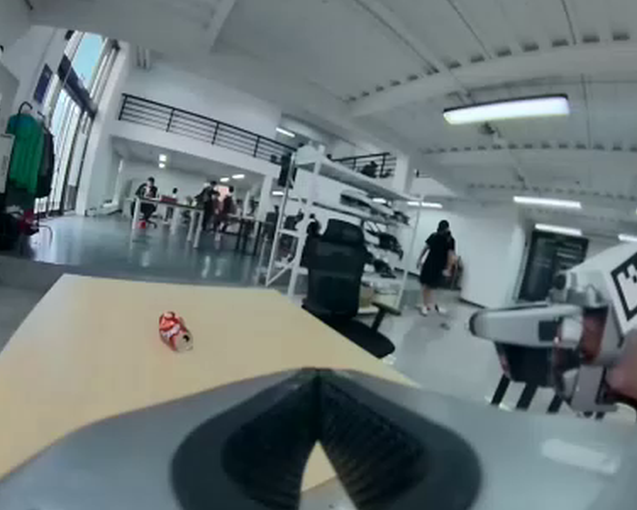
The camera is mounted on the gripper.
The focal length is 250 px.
**What's the range from the camera to the can @ (173,329)? Measure in m.**
0.58

**Compare the depth of the spot at pixel (527,288) and the spot at pixel (351,255). Which is farther?**
spot at pixel (527,288)

**Looking at this photo, what's the depth of the spot at pixel (349,68)? Measure in m.**
2.21

**How far into the scene is the spot at pixel (348,92), counting from the camera? Measure in m.**
2.67

